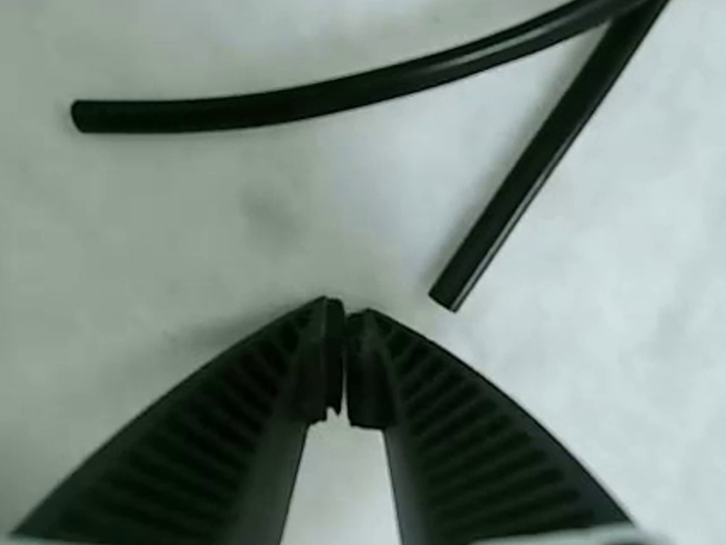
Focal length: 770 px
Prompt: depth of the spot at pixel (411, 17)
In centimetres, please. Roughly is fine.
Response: 12 cm

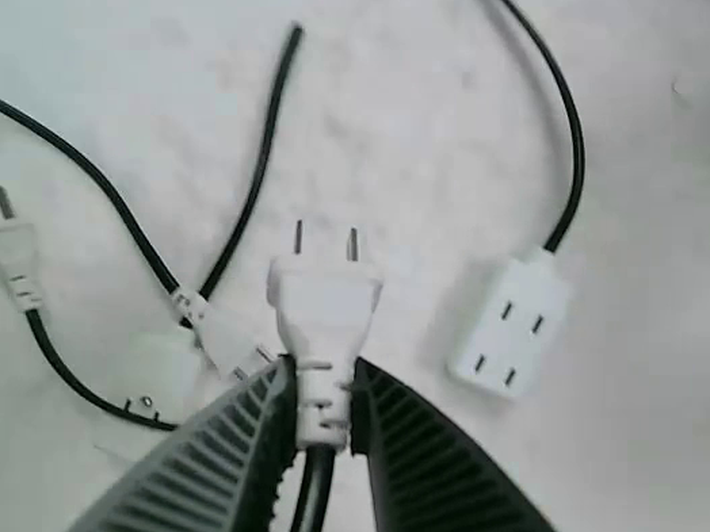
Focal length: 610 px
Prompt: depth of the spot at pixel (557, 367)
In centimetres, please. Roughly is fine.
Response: 24 cm

